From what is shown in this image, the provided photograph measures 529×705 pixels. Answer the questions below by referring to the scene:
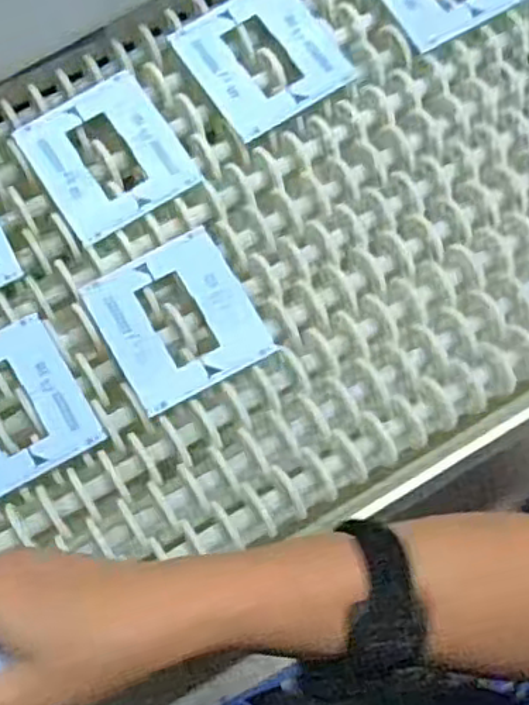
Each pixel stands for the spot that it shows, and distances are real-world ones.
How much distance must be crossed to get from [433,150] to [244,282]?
174mm

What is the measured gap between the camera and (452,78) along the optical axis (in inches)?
26.46

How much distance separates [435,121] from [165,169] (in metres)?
0.20

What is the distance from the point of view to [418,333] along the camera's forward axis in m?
0.59

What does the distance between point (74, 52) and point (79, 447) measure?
320 millimetres

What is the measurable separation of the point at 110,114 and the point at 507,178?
0.968ft

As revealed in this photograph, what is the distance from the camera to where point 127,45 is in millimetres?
682

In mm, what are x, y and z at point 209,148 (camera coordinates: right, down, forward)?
(-45, -147, 633)

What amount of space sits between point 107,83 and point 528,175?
12.48 inches

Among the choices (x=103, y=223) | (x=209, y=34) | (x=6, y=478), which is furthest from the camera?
(x=209, y=34)

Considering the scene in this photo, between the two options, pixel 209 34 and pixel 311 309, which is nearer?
pixel 311 309

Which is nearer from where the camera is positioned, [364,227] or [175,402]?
[175,402]

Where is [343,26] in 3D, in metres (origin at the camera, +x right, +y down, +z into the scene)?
(0.056, -0.243, 0.684)

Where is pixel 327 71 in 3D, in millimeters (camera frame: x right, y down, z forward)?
(42, -201, 650)

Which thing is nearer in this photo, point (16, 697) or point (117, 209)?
point (16, 697)

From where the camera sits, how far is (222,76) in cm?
64.5

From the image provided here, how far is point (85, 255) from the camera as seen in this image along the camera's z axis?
1.941ft

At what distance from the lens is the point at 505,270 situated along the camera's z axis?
24.07 inches

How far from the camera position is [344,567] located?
322mm

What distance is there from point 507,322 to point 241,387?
19.3 centimetres

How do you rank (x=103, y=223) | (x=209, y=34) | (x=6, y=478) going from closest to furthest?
1. (x=6, y=478)
2. (x=103, y=223)
3. (x=209, y=34)

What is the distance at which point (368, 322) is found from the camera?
1.942 feet

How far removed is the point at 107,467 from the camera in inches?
20.80
